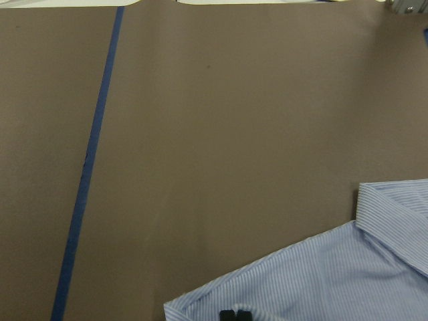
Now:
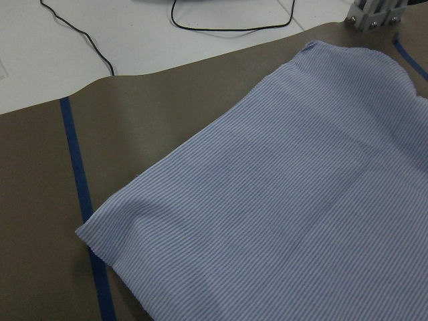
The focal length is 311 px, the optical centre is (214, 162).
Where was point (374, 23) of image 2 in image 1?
[410, 8]
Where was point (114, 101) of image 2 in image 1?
[155, 19]
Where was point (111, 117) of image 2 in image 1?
[148, 30]
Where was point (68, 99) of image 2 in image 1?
[124, 9]
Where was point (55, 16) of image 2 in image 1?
out of view
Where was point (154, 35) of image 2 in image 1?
out of view
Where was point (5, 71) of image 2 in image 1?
out of view
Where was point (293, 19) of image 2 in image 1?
out of view
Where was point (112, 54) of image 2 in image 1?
out of view
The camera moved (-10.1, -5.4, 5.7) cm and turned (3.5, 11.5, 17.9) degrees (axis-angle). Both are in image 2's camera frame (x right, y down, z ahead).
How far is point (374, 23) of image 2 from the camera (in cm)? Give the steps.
In image 1: (410, 8)
Lens distortion: small
Corrected for the turn = (410, 8) rotated by (-3.5, -11.5, -17.9) degrees = (282, 4)
Disparity in x = 282 − 374 = -92 px
Pixels from centre = 282 − 214 = 68 px
Depth = (focal length × move right − pixels from centre × move ahead) / disparity = (311 × (-10.1) − 68 × 5.7) / (-92) = (-3141.1 − 387.6) / (-92) = -3528.7 / (-92) = 38.4 cm
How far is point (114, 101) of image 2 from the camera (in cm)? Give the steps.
In image 1: (155, 19)
Lens distortion: small
Corrected for the turn = (155, 19) rotated by (-3.5, -11.5, -17.9) degrees = (49, 67)
Disparity in x = 49 − 114 = -65 px
Pixels from centre = 49 − 214 = -165 px
Depth = (focal length × move right − pixels from centre × move ahead) / disparity = (311 × (-10.1) − (-165) × 5.7) / (-65) = (-3141.1 − (-940.5)) / (-65) = -2200.6 / (-65) = 33.9 cm
